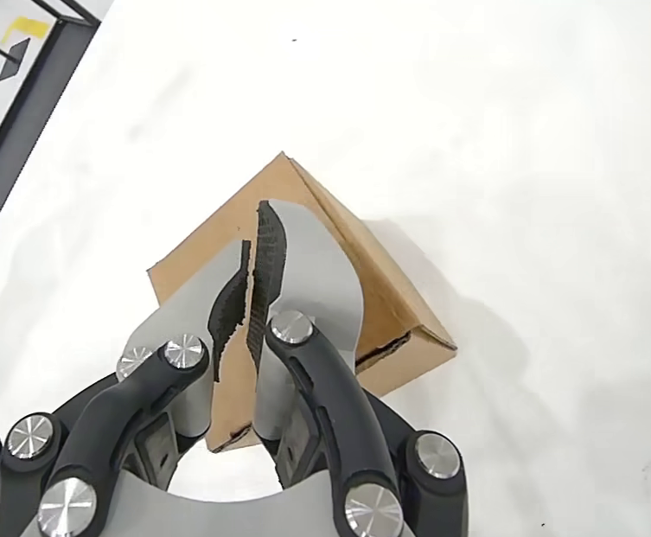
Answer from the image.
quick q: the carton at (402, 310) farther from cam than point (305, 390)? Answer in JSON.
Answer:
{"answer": true}
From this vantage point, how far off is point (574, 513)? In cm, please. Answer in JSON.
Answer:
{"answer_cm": 16.7}
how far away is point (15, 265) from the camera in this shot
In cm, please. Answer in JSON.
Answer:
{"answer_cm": 37.4}
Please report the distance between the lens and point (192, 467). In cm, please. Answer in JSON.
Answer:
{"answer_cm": 23.5}
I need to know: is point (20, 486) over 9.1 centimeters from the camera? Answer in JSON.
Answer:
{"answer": false}
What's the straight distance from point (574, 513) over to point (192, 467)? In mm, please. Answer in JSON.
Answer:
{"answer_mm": 182}
